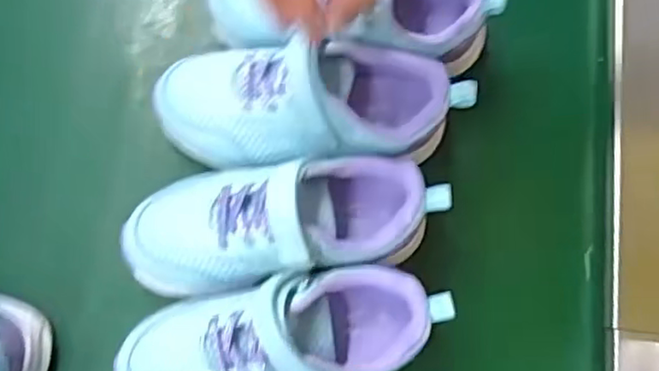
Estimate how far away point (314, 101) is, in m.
0.370
